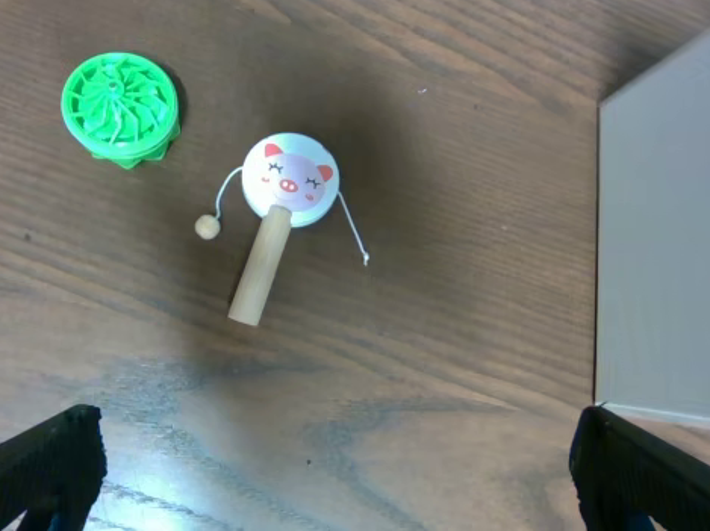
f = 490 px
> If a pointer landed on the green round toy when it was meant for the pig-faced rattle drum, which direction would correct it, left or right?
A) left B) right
B) right
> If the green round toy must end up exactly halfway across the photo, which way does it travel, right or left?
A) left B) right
B) right
